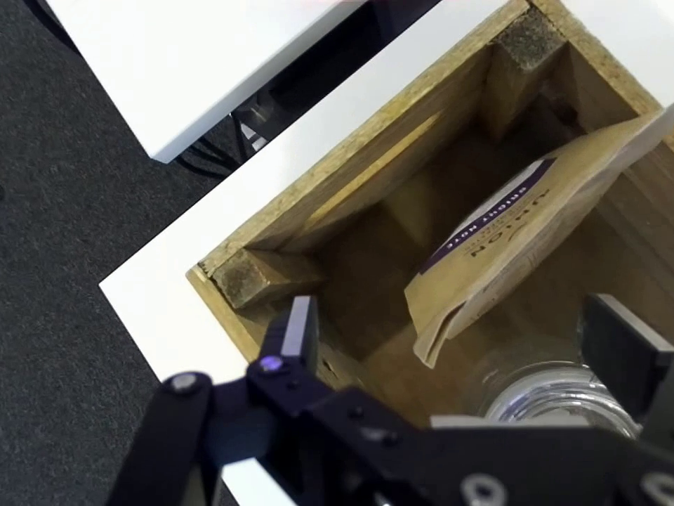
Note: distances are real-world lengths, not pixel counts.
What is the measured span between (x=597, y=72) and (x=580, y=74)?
0.01 metres

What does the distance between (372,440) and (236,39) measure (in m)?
0.37

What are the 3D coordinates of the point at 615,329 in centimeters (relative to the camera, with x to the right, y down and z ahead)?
(8.1, 2.2, 13.7)

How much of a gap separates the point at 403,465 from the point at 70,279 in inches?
56.09

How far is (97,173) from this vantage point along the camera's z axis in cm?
129.8

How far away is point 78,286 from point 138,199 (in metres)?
0.29

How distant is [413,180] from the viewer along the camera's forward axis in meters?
0.36

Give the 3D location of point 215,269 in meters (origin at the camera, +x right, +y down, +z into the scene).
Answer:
(-0.061, 0.008, 0.244)

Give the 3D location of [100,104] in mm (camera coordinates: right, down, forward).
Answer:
(-631, -398, 1305)

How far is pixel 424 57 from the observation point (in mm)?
364

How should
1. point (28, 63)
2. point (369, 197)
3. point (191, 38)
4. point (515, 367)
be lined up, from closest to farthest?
1. point (515, 367)
2. point (369, 197)
3. point (191, 38)
4. point (28, 63)

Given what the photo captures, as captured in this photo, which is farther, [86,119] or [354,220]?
[86,119]

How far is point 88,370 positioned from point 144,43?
1.12 metres

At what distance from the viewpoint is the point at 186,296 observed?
0.40 metres

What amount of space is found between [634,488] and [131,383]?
1.35m

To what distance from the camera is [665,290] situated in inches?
12.61

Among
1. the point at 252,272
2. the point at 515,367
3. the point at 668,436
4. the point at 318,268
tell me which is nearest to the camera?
the point at 668,436

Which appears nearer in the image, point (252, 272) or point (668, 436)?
point (668, 436)

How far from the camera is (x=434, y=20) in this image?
364mm

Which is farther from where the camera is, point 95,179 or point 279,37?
point 95,179

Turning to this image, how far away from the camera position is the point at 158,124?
39.3 centimetres

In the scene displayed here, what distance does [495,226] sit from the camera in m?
0.24

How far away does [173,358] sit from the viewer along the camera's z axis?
399 millimetres
